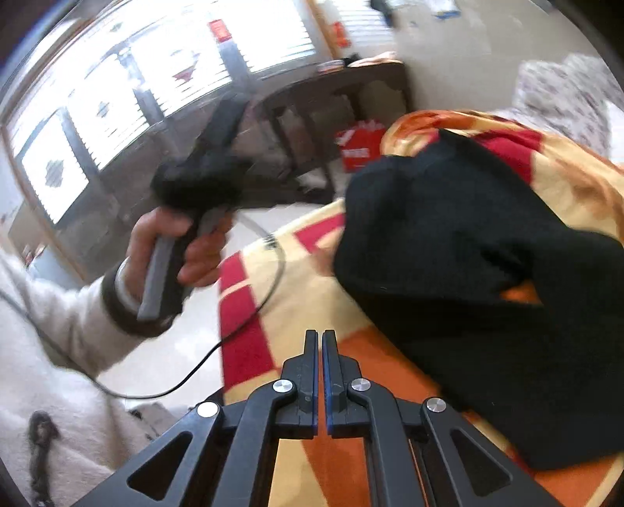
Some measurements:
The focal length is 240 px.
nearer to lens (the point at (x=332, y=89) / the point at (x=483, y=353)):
the point at (x=483, y=353)
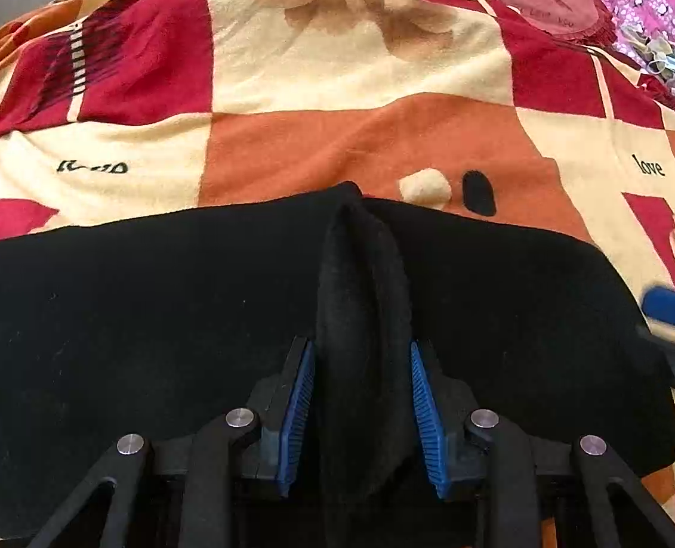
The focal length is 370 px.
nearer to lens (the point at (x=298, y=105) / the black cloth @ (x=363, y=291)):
the black cloth @ (x=363, y=291)
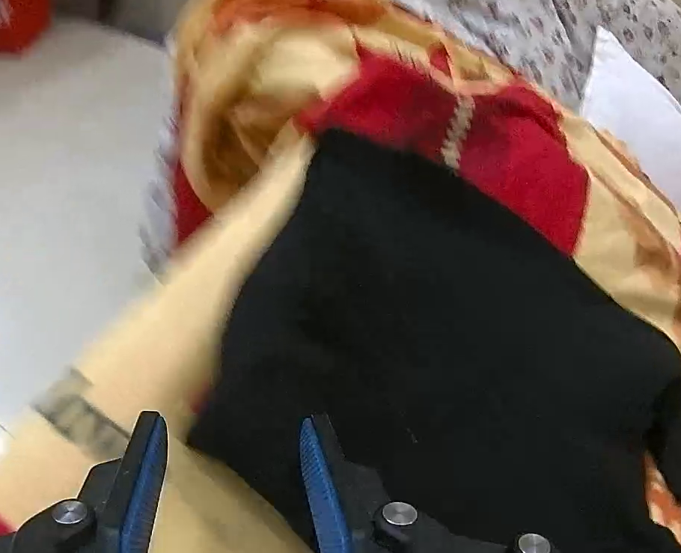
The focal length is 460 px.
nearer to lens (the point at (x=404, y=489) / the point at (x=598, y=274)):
the point at (x=404, y=489)
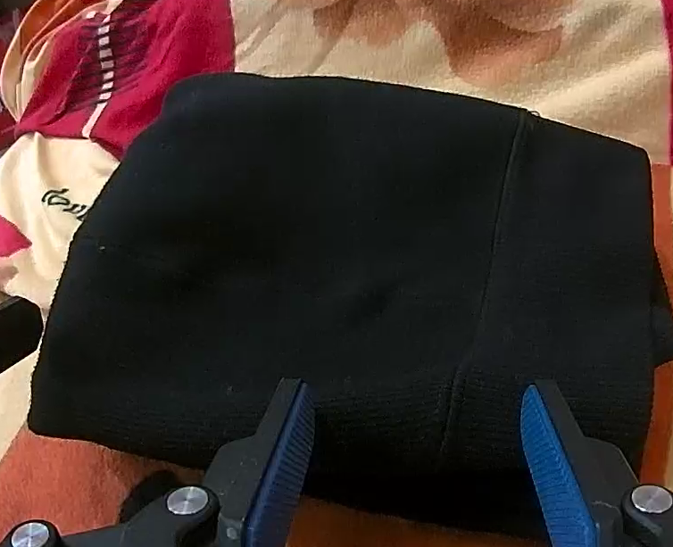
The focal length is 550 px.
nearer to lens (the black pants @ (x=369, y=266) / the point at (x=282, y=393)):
the point at (x=282, y=393)
